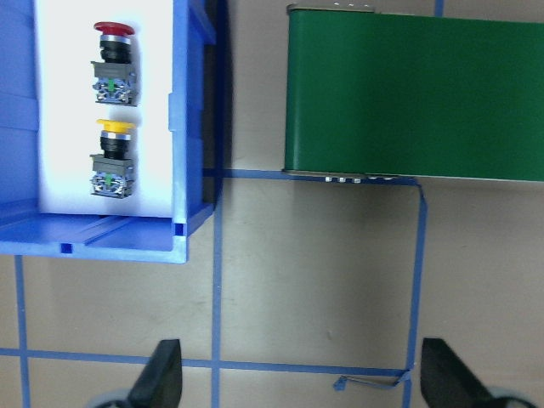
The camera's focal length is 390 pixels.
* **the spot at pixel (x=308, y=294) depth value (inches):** 19.3
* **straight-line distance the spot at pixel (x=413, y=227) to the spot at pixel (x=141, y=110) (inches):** 13.6
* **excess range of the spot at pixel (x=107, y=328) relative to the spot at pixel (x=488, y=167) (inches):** 4.1
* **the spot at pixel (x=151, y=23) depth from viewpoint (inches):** 16.9
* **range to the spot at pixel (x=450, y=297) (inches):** 19.2
